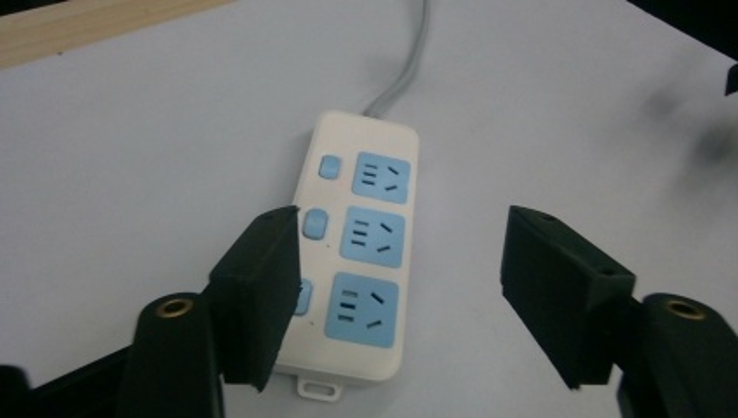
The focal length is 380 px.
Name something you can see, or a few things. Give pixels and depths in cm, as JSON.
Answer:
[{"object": "strip", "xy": [362, 253], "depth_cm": 20.7}]

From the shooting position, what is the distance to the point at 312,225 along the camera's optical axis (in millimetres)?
207

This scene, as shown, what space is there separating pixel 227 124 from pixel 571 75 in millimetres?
336

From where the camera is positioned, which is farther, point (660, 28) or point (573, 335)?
point (660, 28)

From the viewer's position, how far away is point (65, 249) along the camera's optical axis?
8.25 inches

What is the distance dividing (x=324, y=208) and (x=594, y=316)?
0.162 m

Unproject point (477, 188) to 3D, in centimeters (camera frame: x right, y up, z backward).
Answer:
(8.1, 1.5, -28.4)

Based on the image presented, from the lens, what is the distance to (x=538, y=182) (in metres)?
0.298

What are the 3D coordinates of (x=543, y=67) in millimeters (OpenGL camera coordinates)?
(177, 144, -382)

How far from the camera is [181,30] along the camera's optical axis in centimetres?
31.7

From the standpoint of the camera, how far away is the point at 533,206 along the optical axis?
0.933ft

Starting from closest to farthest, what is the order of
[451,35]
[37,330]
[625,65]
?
[37,330]
[451,35]
[625,65]

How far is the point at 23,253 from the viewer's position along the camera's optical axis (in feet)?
0.672

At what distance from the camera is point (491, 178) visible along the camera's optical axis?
11.48 inches

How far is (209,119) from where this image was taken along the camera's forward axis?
0.273 meters

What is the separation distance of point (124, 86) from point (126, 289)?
0.160m

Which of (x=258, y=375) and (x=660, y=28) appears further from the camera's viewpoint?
(x=660, y=28)

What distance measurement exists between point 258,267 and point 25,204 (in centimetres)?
23.1
